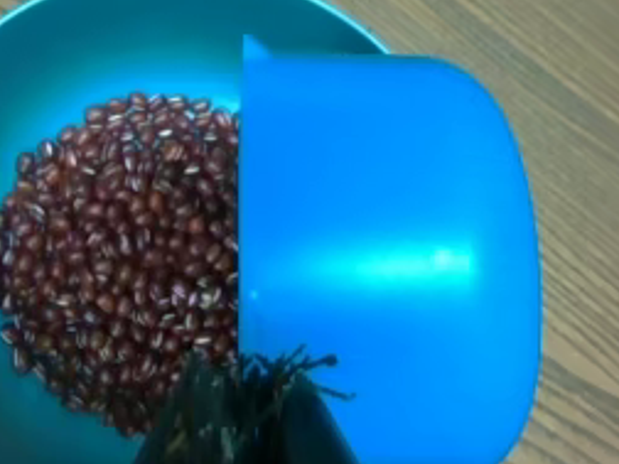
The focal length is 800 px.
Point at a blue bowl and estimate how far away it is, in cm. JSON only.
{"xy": [138, 28], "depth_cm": 25.0}
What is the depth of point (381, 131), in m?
0.126
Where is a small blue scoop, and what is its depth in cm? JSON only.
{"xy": [389, 256], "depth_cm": 11.7}
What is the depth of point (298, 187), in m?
0.121
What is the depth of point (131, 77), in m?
0.270
